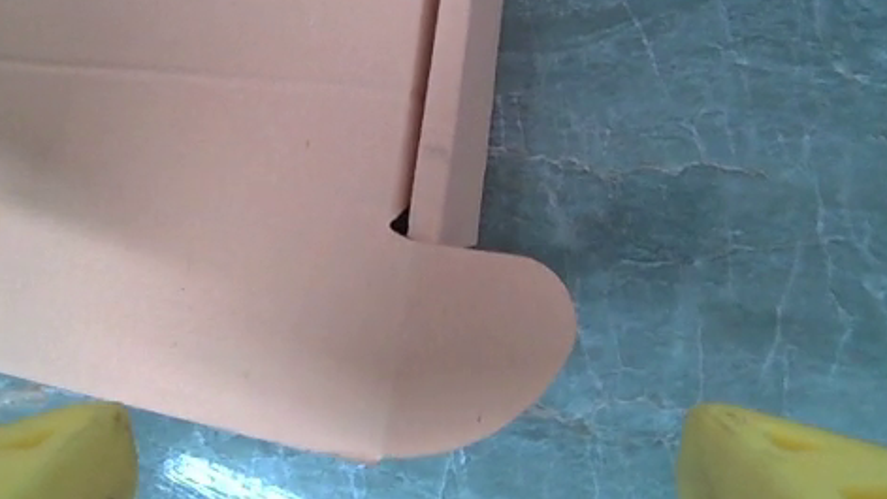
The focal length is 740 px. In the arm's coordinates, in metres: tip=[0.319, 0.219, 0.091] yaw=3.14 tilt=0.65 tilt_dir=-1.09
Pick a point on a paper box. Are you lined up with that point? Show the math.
Paper box: pixel (172, 55)
Where the gripper would land, going straight down: (467, 392)
Gap right in the image ~ -0.059 m
Gap up in the image ~ 0.062 m
Image right, in the arm's axes = (cos(yaw), sin(yaw)) = (cos(3.14), sin(3.14)) = (-1.000, 0.002)
Image up, in the arm's axes = (-sin(yaw), cos(yaw)) = (-0.002, -1.000)
Move = gap right * image right + gap up * image up = -0.059 * (-1.000, 0.002) + 0.062 * (-0.002, -1.000) = (0.059, -0.062) m
Target = tip + move = (0.319, 0.219) + (0.059, -0.062) = (0.378, 0.157) m
Distance to move = sqrt(0.059**2 + (-0.062)**2) = 0.086 m
Lined up (within 0.02 m)? 0.086 >= 0.02, so no
